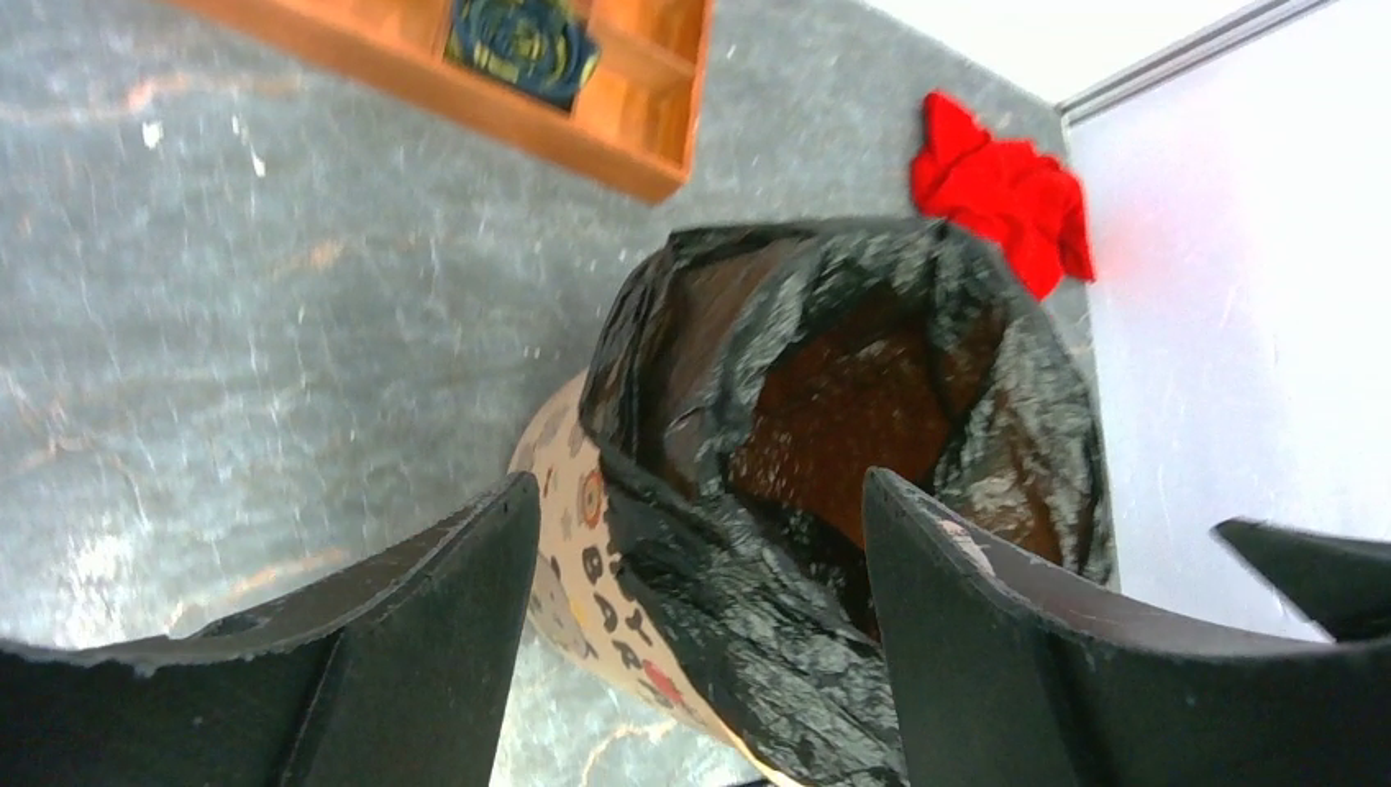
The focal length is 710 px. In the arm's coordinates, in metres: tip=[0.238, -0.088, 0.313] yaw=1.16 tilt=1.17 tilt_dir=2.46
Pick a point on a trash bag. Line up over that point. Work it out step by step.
Trash bag: pixel (827, 368)
Where the gripper would land: (408, 525)
Offset right in the image ≈ 0.186 m
Offset up in the image ≈ 0.084 m
Image right, in the arm's axes = (cos(yaw), sin(yaw)) = (cos(1.16), sin(1.16)) = (0.399, 0.917)
Image up, in the arm's axes = (-sin(yaw), cos(yaw)) = (-0.917, 0.399)
Move = offset right × image right + offset up × image up = 0.186 × (0.399, 0.917) + 0.084 × (-0.917, 0.399) = (-0.003, 0.204) m
Target = tip + move = (0.238, -0.088) + (-0.003, 0.204) = (0.235, 0.116) m
Distance to move = √((-0.003)² + 0.204²) = 0.204 m
Lined up before the move (within 0.02 m)? 0.204 ≥ 0.02, so no
